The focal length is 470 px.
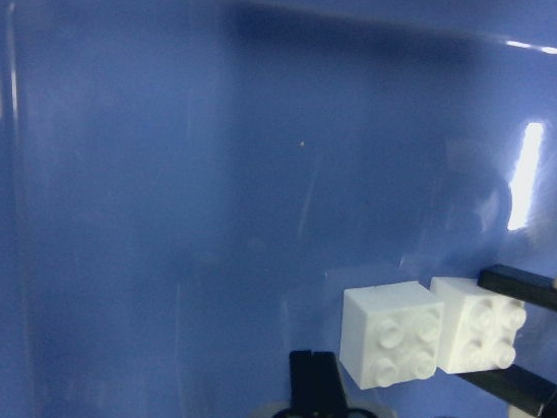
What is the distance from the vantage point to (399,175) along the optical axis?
17.6 centimetres

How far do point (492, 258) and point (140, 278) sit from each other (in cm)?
14.4

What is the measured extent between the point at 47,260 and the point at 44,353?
0.108 ft

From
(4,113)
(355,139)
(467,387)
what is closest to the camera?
(4,113)

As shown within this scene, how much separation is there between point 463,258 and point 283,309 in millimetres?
80

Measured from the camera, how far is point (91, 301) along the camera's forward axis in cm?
15.5

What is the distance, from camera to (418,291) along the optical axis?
182mm

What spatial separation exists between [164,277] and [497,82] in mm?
141

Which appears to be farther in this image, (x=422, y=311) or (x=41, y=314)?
(x=422, y=311)

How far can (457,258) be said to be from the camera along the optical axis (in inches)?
7.71

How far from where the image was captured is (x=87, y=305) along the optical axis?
0.508ft

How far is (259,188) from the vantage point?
0.161 meters

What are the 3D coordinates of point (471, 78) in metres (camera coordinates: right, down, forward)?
(0.071, -0.048, 0.173)

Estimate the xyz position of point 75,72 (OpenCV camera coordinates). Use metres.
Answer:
(-0.058, -0.039, 0.135)

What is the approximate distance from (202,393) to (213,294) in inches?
1.62

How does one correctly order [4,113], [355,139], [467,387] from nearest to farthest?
[4,113], [355,139], [467,387]

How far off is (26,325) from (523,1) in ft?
0.641

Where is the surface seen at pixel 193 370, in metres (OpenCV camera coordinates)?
(-0.031, 0.060, 0.174)

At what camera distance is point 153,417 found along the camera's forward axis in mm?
175

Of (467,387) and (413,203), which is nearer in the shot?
(413,203)

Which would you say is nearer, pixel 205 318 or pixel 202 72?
pixel 202 72

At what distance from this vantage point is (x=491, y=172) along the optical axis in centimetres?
18.8

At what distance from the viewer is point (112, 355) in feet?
0.533
